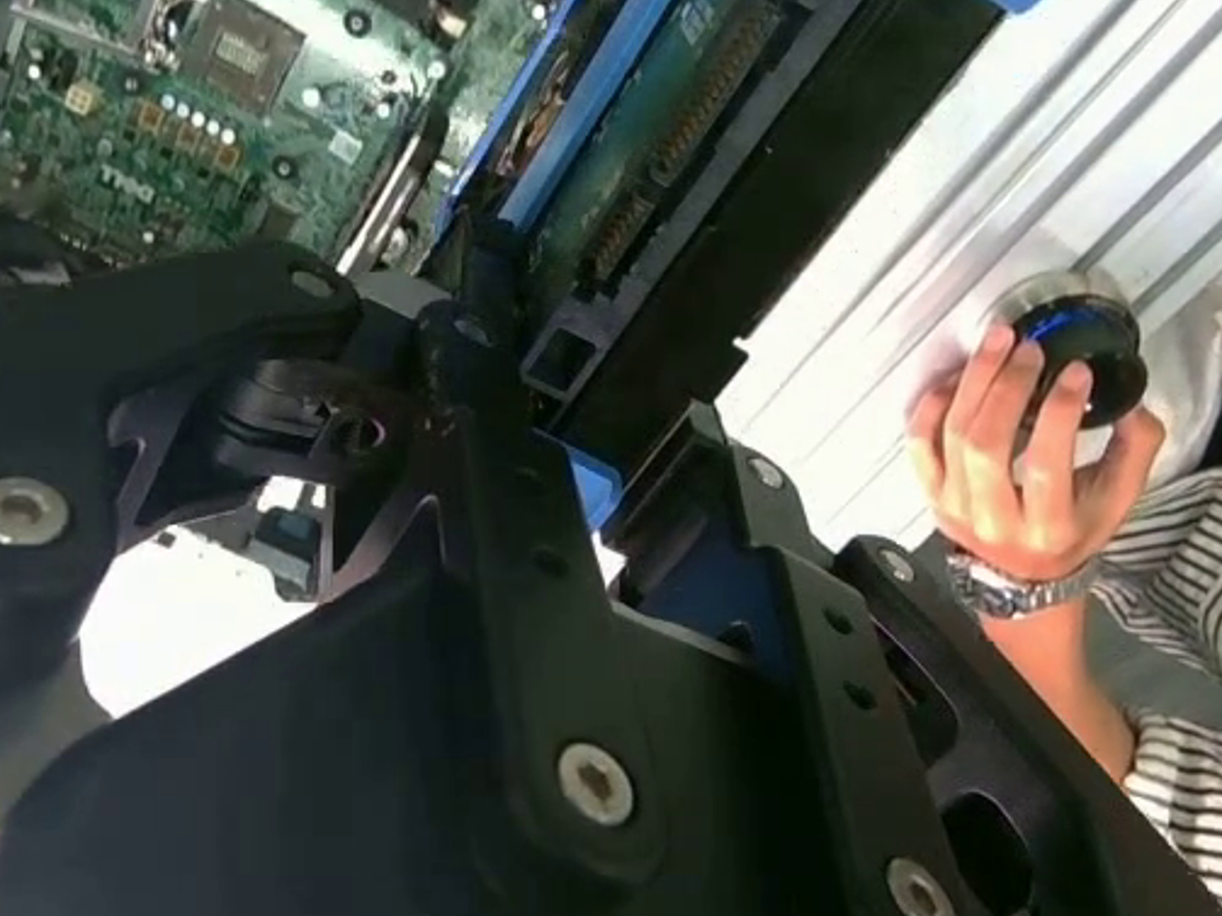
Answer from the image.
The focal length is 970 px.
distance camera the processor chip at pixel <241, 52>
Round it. 0.41 m
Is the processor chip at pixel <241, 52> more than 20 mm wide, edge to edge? yes
